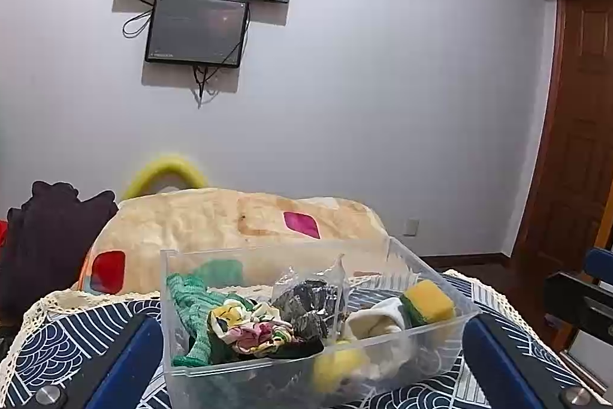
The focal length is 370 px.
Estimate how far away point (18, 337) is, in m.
0.279
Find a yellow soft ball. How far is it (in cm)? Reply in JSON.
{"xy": [335, 369], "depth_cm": 24.1}
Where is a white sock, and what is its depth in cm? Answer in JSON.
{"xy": [377, 321], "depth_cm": 29.3}
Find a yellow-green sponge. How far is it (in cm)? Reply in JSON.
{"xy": [428, 303], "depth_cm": 27.7}
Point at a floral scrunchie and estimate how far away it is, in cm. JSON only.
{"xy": [248, 327], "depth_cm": 21.3}
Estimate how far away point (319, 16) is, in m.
1.476
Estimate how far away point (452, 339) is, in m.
0.283
